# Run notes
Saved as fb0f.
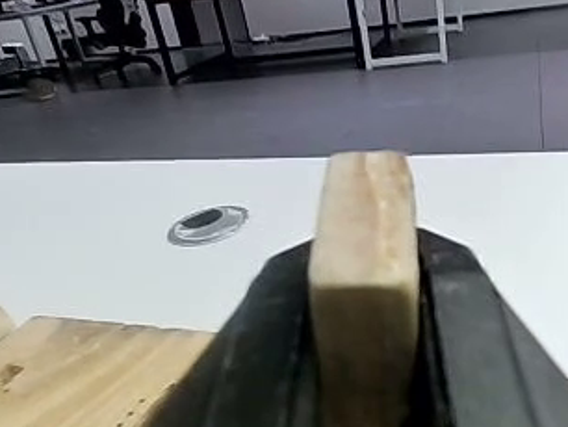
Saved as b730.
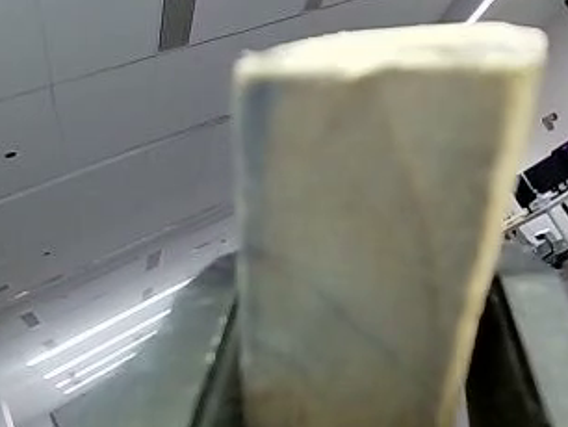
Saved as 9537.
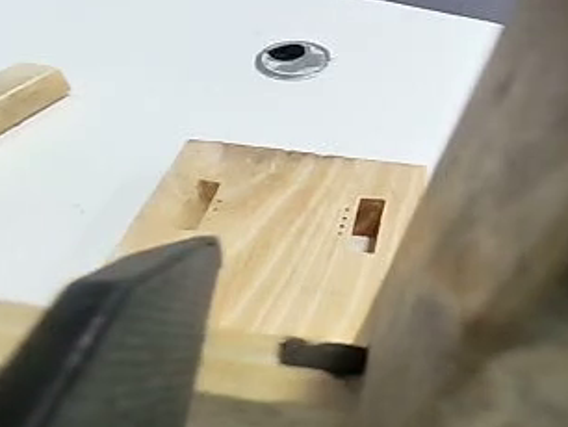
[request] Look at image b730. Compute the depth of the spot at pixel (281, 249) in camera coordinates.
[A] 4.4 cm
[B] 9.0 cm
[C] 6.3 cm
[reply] C
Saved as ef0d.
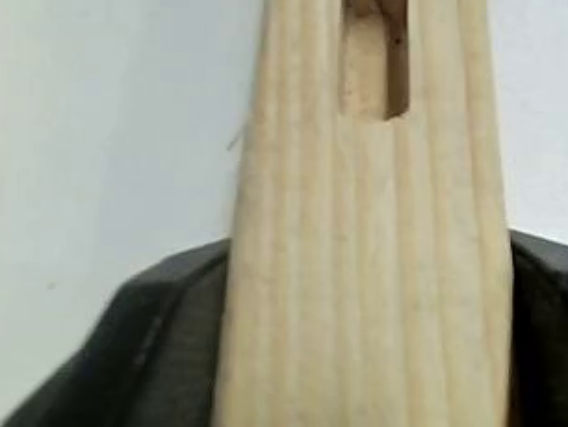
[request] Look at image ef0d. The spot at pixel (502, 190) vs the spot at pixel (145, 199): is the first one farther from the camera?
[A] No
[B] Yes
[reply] A
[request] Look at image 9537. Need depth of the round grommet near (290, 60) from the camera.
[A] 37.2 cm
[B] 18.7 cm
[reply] A
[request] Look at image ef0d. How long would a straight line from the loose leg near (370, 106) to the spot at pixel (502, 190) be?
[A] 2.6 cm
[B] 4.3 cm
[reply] A
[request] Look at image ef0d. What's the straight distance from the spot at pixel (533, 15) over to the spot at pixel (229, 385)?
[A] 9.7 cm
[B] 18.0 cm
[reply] A
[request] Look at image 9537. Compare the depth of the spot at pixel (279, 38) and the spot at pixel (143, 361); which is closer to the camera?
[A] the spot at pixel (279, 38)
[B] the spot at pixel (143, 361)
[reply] B
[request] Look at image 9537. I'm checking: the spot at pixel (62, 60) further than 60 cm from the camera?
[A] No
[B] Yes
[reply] A
